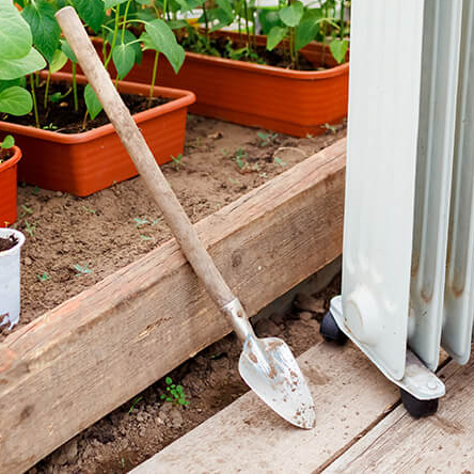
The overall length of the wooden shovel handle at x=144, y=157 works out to 0.4m.
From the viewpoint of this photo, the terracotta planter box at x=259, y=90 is 1.8m away.
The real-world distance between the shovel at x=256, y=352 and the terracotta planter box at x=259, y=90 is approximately 0.5m.
